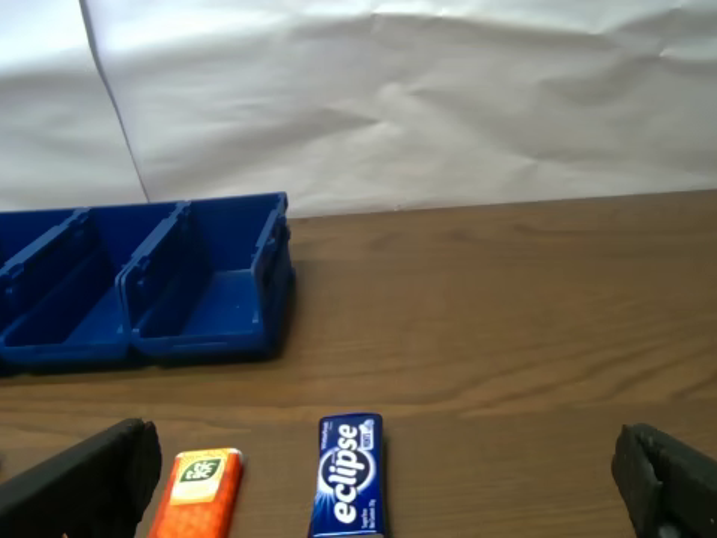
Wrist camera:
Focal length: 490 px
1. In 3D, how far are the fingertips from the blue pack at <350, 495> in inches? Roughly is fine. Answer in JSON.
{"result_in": 7}
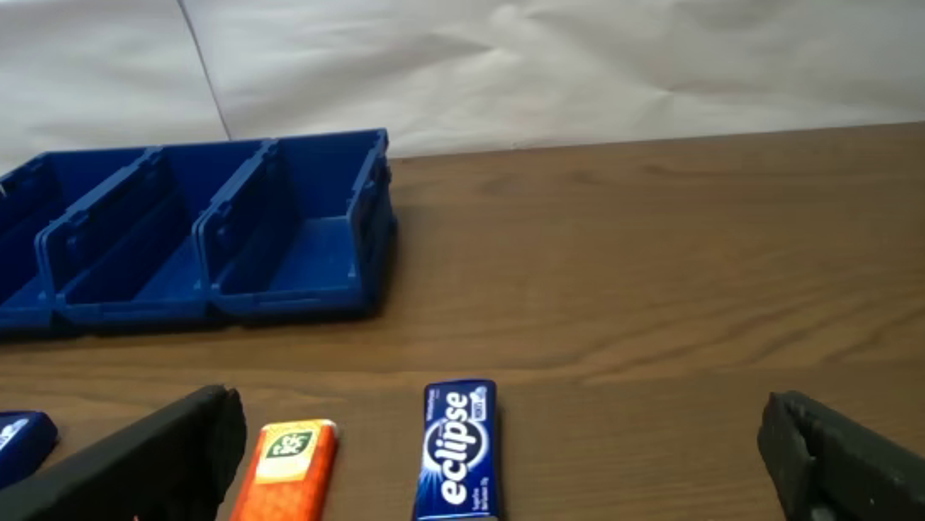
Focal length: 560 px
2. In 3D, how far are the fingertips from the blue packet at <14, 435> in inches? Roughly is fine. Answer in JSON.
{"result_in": 13}
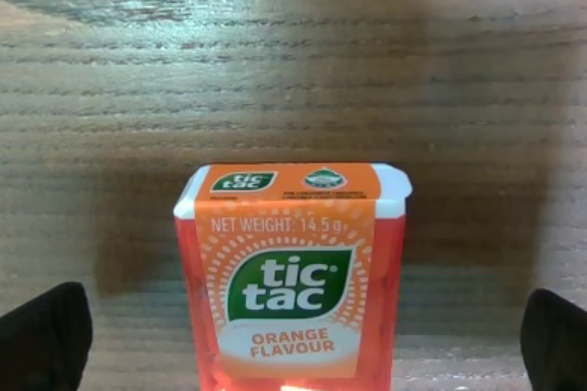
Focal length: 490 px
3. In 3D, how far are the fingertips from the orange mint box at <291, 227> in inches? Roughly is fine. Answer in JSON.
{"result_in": 1}
